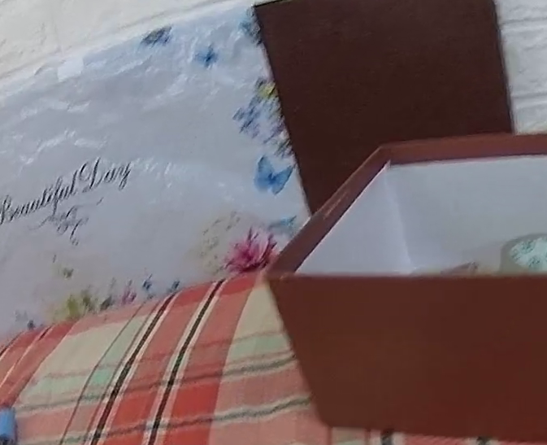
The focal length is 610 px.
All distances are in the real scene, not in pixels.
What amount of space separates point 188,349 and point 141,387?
52 mm

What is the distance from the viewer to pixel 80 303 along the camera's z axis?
0.585 meters

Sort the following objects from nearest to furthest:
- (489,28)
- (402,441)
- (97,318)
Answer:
(402,441)
(489,28)
(97,318)

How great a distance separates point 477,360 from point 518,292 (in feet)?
0.143

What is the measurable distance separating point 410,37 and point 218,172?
200 mm

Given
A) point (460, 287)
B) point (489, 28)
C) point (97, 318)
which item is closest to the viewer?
point (460, 287)

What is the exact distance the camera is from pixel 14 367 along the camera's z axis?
542 mm

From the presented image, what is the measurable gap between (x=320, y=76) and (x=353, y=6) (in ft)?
0.218

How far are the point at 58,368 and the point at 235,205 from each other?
213mm

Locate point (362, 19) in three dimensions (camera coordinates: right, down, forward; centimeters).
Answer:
(6.7, -17.1, 48.6)

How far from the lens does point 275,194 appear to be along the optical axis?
53.7cm

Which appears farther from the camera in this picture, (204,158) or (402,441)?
(204,158)

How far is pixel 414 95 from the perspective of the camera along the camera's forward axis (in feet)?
1.644

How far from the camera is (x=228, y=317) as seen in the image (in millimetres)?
495

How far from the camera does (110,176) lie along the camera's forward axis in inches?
21.42

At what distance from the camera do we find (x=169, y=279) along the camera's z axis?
57.0 cm

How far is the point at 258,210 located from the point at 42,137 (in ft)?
0.712

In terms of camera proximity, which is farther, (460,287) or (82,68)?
(82,68)

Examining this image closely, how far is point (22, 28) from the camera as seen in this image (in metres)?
0.526

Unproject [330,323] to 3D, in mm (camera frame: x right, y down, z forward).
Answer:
(27, 48, 289)

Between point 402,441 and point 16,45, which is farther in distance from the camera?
point 16,45

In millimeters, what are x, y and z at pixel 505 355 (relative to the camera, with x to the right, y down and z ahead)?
(103, 58, 251)

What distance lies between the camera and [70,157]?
541mm
